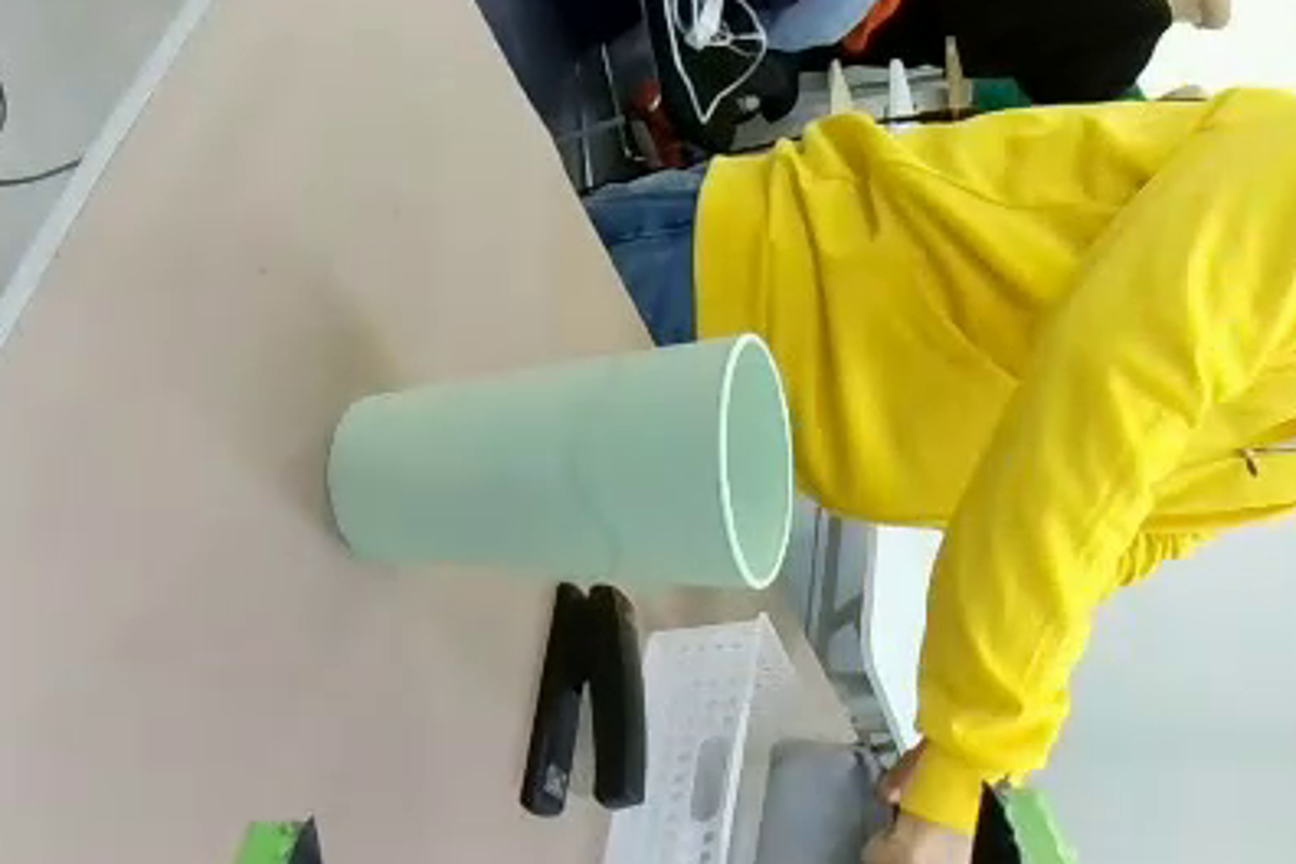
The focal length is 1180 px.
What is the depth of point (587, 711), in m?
0.632
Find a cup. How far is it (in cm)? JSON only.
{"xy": [636, 469], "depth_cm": 37.9}
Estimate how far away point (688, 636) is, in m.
0.723
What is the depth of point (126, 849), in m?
0.339
